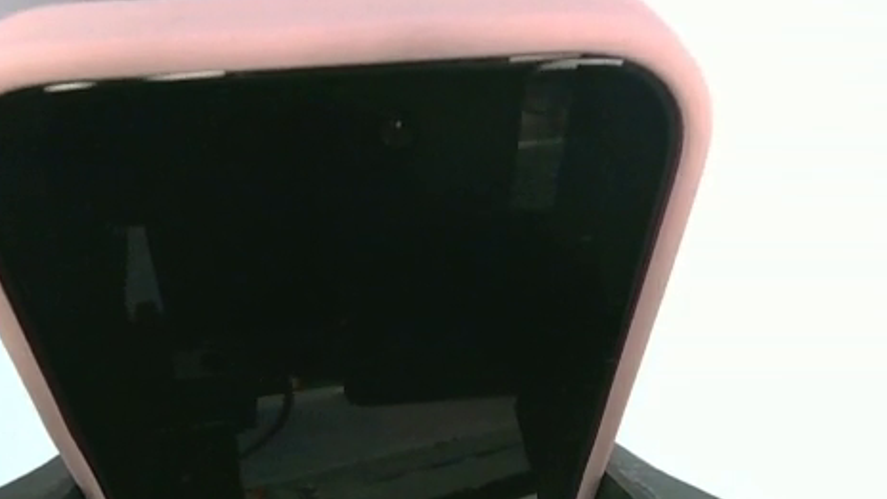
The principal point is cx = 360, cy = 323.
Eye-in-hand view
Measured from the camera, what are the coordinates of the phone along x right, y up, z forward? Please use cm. (-0.5, 0.7, 8.2)
